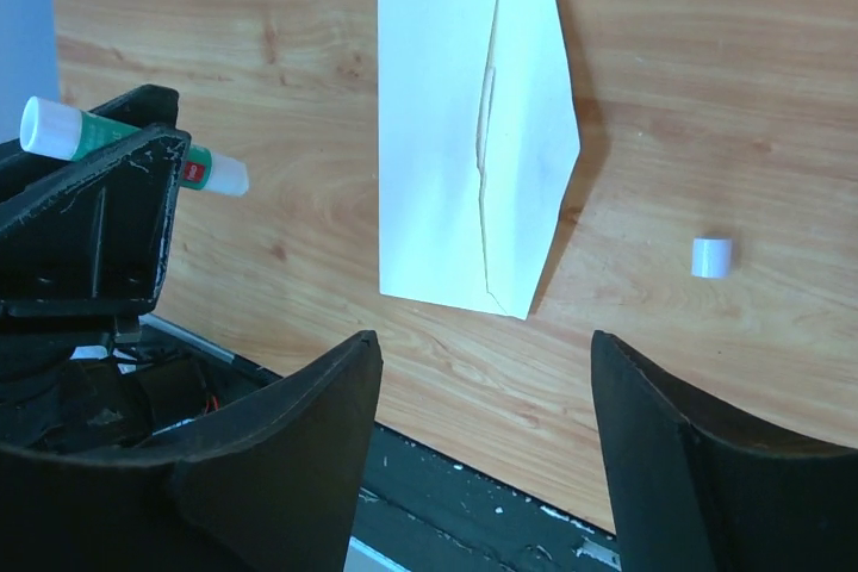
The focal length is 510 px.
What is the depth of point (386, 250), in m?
0.39
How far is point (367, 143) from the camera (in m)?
0.38
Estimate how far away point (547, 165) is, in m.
0.30
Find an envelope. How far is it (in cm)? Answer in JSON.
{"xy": [477, 122], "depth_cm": 33.9}
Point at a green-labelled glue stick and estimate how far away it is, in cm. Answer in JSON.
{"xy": [63, 131], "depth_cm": 17.8}
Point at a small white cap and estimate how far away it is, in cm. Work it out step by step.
Position in the image: (712, 247)
Edge pixels: (712, 237), (712, 278)
Span in the image = 278 - 237 = 41 px
True span ~ 2.1 cm
Distance = focal length * true span / span in the image = 510 * 2.1 / 41 = 26.1 cm
